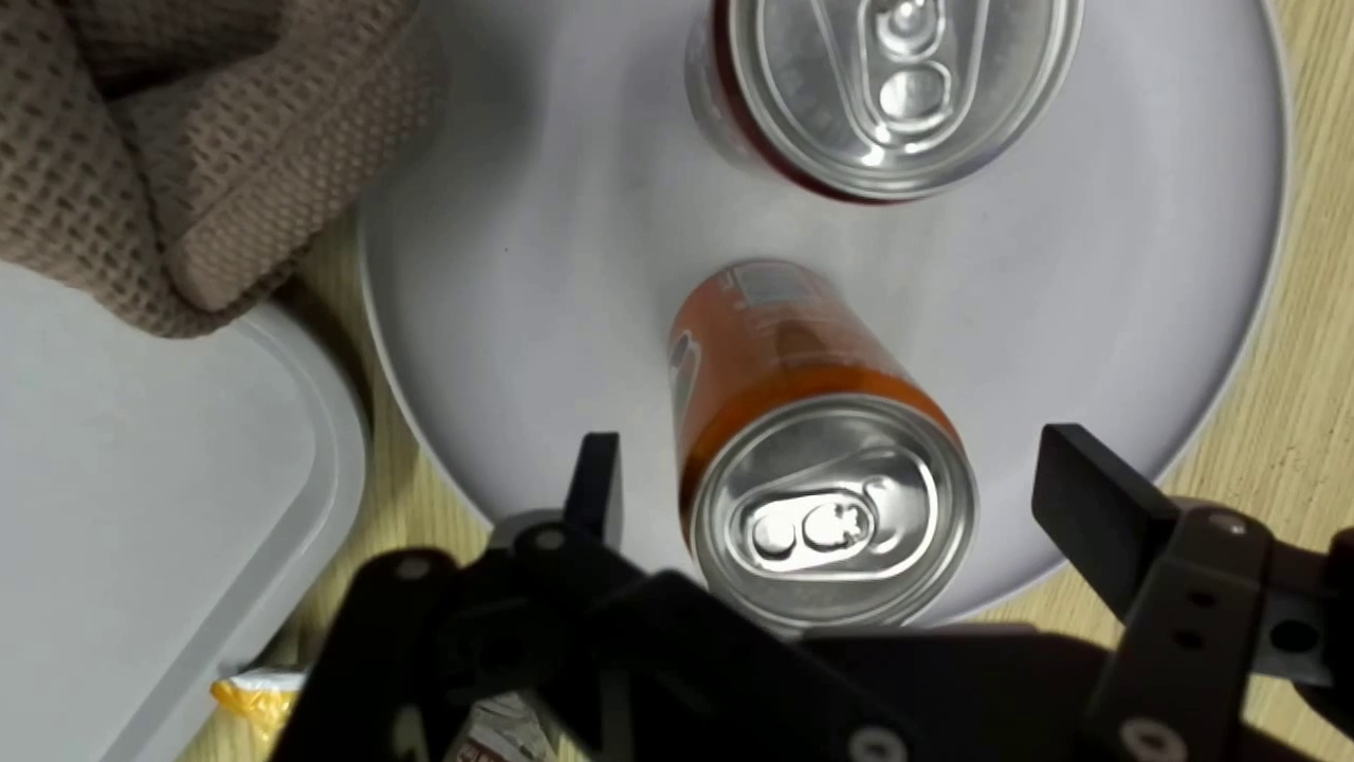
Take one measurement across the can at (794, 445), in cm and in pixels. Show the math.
Actual size ~ 5.1 cm
Endpoints: (678, 457), (954, 430)
Size in pixels = sqrt((954 - 678)**2 + (457 - 430)**2) = 277 px
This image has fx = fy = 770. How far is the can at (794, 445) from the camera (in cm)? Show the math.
Distance = focal length * actual size / size in pixels = 770 * 5.1 / 277 = 14.2 cm
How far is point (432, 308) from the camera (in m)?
0.225
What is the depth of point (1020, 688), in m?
0.085
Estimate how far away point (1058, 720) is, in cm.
8.0
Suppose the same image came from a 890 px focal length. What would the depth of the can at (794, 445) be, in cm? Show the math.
Distance = focal length * actual size / size in pixels = 890 * 5.1 / 277 = 16.4 cm
